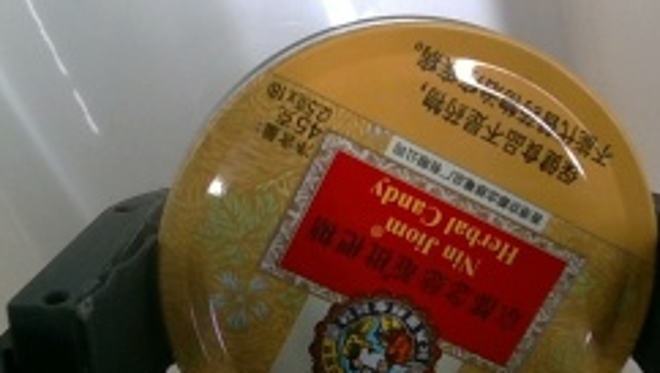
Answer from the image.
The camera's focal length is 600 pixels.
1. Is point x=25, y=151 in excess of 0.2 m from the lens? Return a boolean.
false
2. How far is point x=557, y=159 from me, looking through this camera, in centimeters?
approx. 7.0 cm
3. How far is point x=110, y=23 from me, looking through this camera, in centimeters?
approx. 13.6 cm
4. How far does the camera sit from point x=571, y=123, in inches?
approx. 2.7 in
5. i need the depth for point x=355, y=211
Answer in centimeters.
approx. 7.0 cm
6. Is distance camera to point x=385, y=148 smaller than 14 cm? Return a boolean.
true
